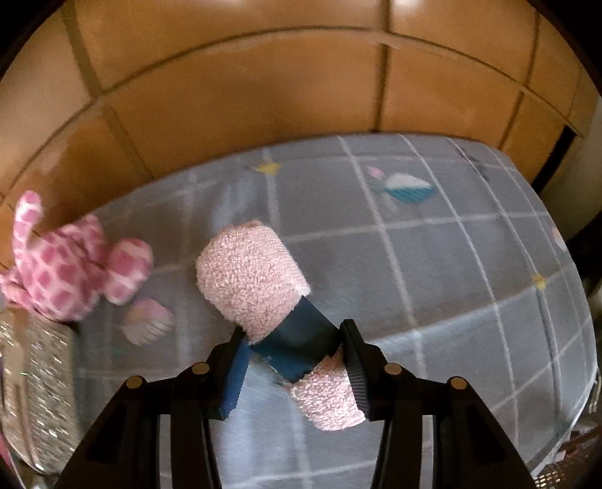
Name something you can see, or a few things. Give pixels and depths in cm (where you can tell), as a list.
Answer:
- grey checked bedsheet (432,271): 20.4 cm
- pink spotted plush (63,267)
- rolled pink towel (252,274): 11.1 cm

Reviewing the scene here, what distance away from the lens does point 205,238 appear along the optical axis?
238 mm

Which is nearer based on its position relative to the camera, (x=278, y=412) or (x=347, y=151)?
(x=278, y=412)

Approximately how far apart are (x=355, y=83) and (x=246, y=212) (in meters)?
0.243

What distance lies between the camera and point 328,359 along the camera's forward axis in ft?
0.344

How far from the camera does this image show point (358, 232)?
0.230m

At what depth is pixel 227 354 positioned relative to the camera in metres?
0.087

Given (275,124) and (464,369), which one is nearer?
(464,369)

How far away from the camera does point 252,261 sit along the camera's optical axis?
0.114m

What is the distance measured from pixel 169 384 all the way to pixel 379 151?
0.345m

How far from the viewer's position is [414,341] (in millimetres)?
174

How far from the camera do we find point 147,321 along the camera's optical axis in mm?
197

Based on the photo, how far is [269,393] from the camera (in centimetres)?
16.4

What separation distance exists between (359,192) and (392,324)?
15.4 centimetres

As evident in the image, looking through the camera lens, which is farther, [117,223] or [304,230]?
[117,223]

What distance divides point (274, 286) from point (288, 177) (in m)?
0.196

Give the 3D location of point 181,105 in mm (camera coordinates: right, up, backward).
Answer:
(-155, 212, -232)

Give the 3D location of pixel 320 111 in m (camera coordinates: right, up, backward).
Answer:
(0.036, 0.222, -0.288)
